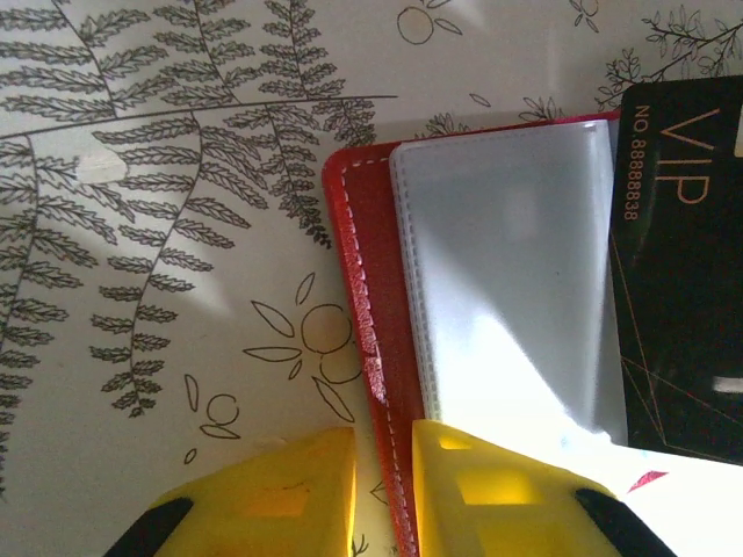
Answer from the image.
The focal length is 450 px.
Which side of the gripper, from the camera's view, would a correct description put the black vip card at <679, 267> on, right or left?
Right

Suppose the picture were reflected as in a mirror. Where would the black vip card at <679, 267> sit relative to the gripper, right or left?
Left

